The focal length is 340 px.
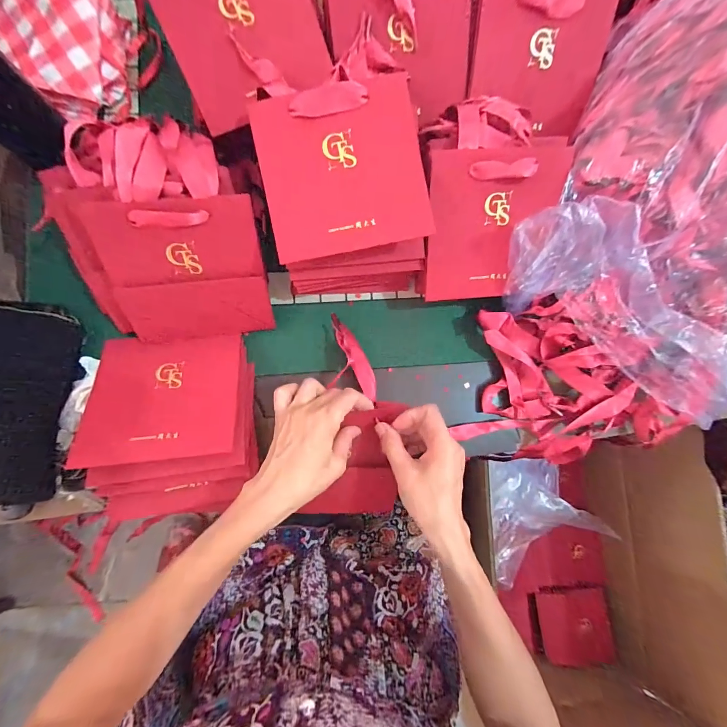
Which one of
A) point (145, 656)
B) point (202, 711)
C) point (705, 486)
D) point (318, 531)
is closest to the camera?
point (145, 656)

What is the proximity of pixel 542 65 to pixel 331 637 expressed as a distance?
25.73 inches

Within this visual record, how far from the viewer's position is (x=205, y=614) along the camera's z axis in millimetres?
371

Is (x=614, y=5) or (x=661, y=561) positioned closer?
(x=614, y=5)

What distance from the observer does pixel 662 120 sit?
0.995 feet

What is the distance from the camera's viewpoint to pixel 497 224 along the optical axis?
1.122 ft

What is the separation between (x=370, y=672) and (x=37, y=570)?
91.7 centimetres

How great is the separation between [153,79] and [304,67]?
0.221 m

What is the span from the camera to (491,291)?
0.370m

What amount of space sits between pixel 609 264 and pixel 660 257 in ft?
0.141

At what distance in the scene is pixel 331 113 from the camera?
0.953 feet

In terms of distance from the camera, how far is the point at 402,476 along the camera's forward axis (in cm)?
32.4

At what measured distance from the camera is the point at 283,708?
274 mm

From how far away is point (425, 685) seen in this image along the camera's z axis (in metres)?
0.375

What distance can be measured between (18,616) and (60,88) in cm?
106.4

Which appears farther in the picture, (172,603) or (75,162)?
(75,162)

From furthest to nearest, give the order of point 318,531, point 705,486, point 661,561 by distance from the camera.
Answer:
1. point 661,561
2. point 705,486
3. point 318,531

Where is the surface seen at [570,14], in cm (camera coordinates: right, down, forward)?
(20.8, -35.1, 33.7)

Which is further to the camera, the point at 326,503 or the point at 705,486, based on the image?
the point at 705,486

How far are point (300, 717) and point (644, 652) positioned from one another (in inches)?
28.71

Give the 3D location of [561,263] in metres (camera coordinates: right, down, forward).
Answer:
(0.199, -0.101, 0.338)

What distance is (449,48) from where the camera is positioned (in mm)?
349

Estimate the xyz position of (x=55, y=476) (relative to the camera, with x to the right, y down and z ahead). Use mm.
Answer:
(-316, 115, 344)
